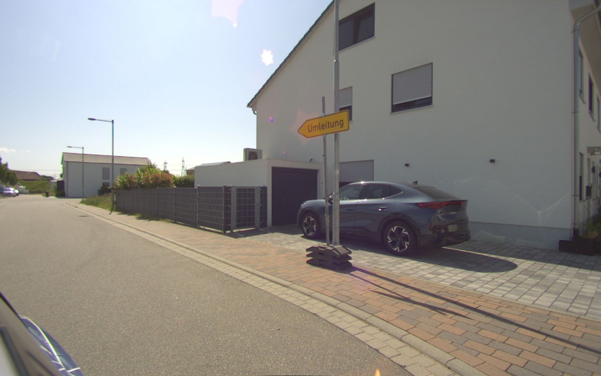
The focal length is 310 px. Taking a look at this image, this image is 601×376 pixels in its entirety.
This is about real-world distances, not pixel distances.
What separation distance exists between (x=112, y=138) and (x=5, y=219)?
869 cm

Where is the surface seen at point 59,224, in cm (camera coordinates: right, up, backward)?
(-1062, -162, -1402)

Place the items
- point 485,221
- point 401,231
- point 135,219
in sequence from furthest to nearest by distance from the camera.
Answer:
point 135,219, point 485,221, point 401,231

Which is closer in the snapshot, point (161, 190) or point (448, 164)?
point (448, 164)

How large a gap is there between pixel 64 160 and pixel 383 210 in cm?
6375

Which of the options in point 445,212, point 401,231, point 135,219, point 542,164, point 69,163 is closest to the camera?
point 445,212

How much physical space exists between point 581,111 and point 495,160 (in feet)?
6.52

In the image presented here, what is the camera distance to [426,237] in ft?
20.2

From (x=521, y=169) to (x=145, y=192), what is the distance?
16.6m

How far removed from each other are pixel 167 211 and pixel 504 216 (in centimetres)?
1288

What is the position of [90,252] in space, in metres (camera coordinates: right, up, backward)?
(-4.90, -1.52, -7.44)

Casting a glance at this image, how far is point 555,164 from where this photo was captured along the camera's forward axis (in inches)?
296

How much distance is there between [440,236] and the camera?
6.15 m

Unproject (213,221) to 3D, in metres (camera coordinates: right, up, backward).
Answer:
(-2.75, -1.13, -10.49)

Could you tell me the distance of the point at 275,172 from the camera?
11643 mm

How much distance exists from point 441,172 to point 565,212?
3.05m

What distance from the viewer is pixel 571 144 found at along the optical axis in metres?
7.33

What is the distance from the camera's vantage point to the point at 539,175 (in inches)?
306

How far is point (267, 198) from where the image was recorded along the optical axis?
36.1ft

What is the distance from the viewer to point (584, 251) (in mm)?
6925

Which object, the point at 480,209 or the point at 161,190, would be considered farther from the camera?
the point at 161,190

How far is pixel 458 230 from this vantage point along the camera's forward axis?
21.2 feet
